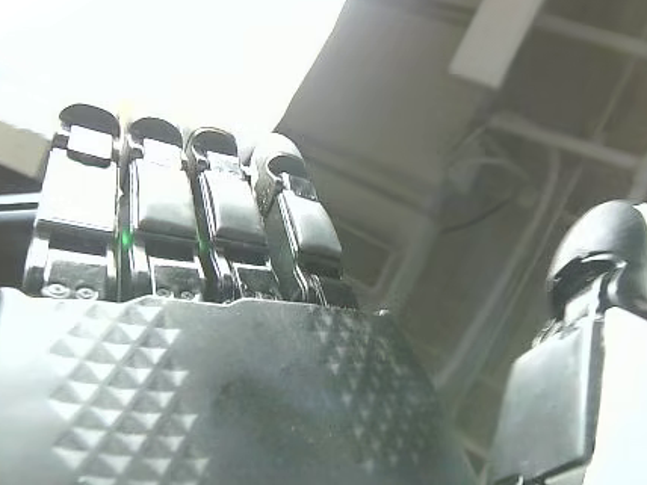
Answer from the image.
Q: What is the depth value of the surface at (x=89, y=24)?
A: The surface at (x=89, y=24) is at a depth of 0.445 metres.
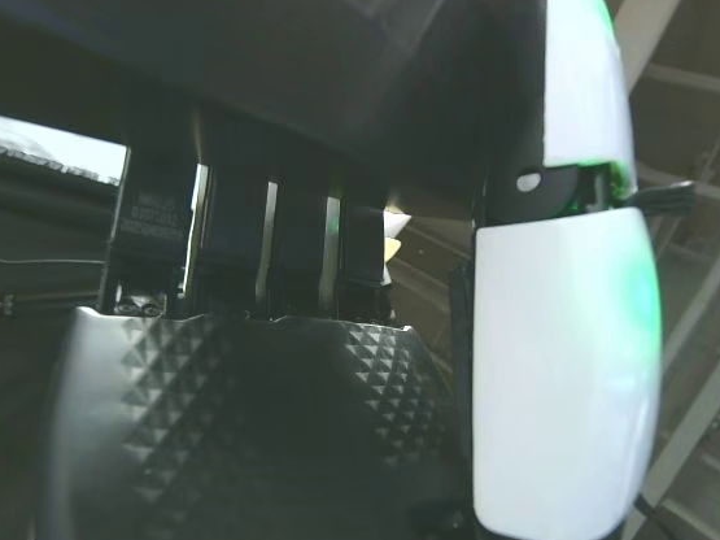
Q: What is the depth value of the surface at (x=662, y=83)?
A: The surface at (x=662, y=83) is at a depth of 1.979 metres.
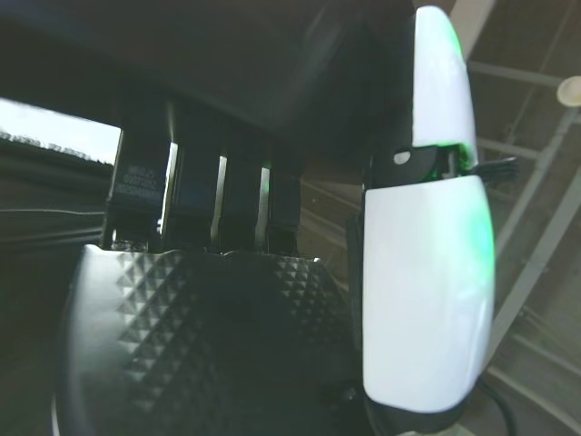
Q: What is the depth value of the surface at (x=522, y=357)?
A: The surface at (x=522, y=357) is at a depth of 2.074 metres.
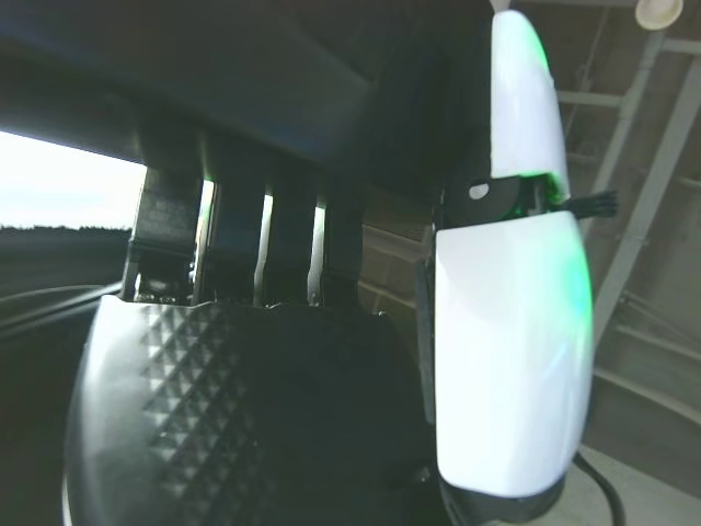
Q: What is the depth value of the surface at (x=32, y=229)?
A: The surface at (x=32, y=229) is at a depth of 0.380 metres.
